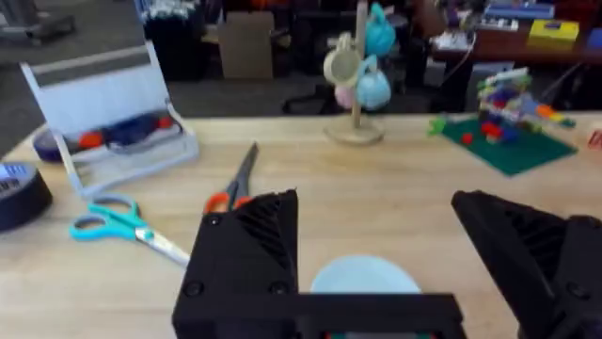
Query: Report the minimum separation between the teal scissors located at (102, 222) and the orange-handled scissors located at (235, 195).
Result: 6.1 centimeters
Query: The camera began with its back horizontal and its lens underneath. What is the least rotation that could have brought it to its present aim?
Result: 54 degrees
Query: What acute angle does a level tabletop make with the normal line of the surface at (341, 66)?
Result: 21 degrees
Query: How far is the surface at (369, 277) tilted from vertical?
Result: 84 degrees
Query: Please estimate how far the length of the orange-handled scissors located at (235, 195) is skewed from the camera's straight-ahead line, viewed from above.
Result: 20 degrees
